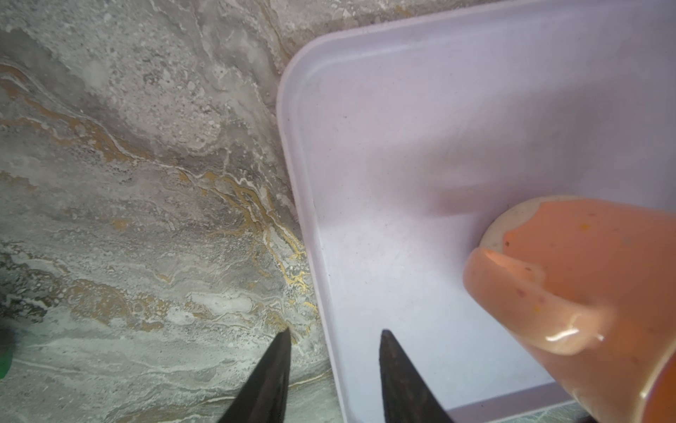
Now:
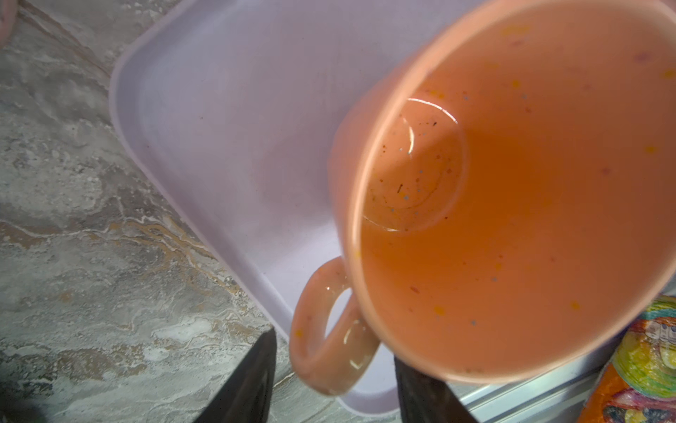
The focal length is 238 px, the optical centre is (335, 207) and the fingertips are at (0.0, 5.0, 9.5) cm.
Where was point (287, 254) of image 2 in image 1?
[357, 264]
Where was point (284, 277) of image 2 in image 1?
[345, 284]
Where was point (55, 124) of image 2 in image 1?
[207, 60]
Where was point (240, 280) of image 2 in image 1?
[315, 274]
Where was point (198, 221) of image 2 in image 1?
[303, 204]
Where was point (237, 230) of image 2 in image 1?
[326, 225]
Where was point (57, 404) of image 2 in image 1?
[39, 336]
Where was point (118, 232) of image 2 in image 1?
[211, 182]
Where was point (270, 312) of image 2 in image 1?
[324, 314]
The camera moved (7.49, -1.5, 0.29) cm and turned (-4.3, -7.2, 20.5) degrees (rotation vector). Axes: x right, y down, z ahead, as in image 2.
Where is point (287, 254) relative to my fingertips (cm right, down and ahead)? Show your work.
Match in image 1: (357, 264)
Lens distortion: small
Corrected for the turn = (357, 264) rotated by (4.3, 7.2, -20.5) degrees = (402, 230)
Shift in x = 402 - 287 = 115 px
Pixels from centre = 402 - 335 = 67 px
Depth = (focal length × move right - pixels from centre × move ahead) / shift = (238 × 7.49 - 67 × 0.29) / 115 = (1782.62 - 19.43) / 115 = 1763.19 / 115 = 15.3 cm
Right of the camera ≈ -3.1 cm
Down from the camera ≈ 2.8 cm
From the fingertips = (right, down, depth) - fingertips = (-3.1, 2.8, 15.3) - (0.0, 5.0, 9.5) = (-3.1, -2.2, 5.8) cm
Between the fingers? no
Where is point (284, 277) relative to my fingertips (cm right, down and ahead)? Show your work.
Match in image 1: (345, 284)
Lens distortion: small
Corrected for the turn = (345, 284) rotated by (4.3, 7.2, -20.5) degrees = (398, 253)
Shift in x = 398 - 284 = 114 px
Pixels from centre = 398 - 335 = 63 px
Depth = (focal length × move right - pixels from centre × move ahead) / shift = (238 × 7.49 - 63 × 0.29) / 114 = (1782.62 - 18.27) / 114 = 1764.35 / 114 = 15.5 cm
Right of the camera ≈ -3.3 cm
Down from the camera ≈ 4.2 cm
From the fingertips = (right, down, depth) - fingertips = (-3.3, 4.2, 15.5) - (0.0, 5.0, 9.5) = (-3.3, -0.8, 6.0) cm
Between the fingers? no
